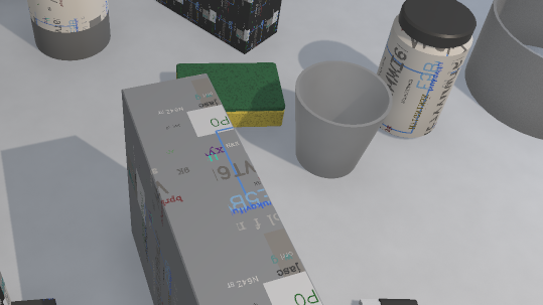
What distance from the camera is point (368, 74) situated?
59.0 cm

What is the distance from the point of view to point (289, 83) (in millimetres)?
695

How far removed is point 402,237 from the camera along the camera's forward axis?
57.4cm

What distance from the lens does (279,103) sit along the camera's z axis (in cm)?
62.7

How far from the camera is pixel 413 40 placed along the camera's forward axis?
1.882 ft

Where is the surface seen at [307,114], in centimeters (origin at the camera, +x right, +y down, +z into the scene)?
(3.2, -3.4, 54.7)

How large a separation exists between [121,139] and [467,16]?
35.1 cm

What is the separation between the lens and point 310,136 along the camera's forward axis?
0.566 metres

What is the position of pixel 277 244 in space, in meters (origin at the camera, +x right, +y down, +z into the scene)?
(0.003, 0.050, 0.345)

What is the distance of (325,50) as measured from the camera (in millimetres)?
741

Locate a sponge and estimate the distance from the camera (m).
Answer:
[244,91], 0.633 m

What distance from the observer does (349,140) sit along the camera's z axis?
0.553 m

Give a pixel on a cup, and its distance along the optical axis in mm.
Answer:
(341, 104), 621 mm
